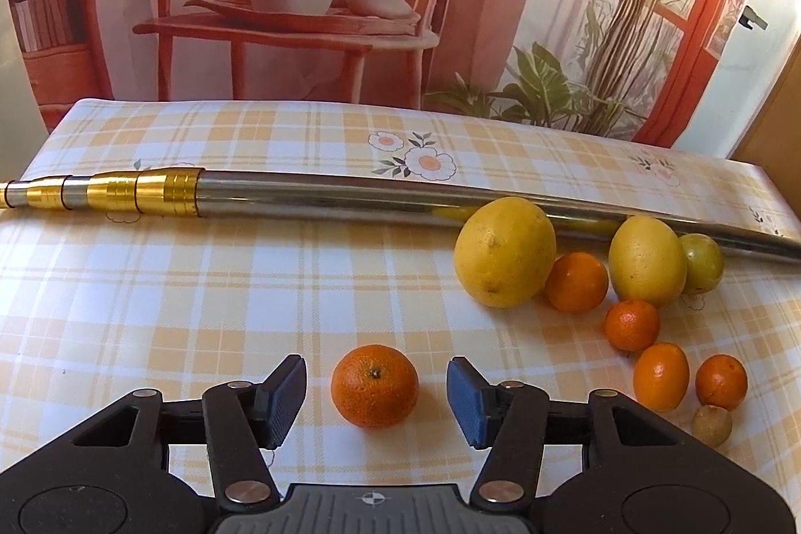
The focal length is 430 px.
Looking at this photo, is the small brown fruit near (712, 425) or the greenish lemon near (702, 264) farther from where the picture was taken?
the greenish lemon
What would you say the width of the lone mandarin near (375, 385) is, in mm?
38 mm
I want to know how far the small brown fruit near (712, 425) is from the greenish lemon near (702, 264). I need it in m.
0.115 m
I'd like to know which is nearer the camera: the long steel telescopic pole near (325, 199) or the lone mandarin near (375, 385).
the lone mandarin
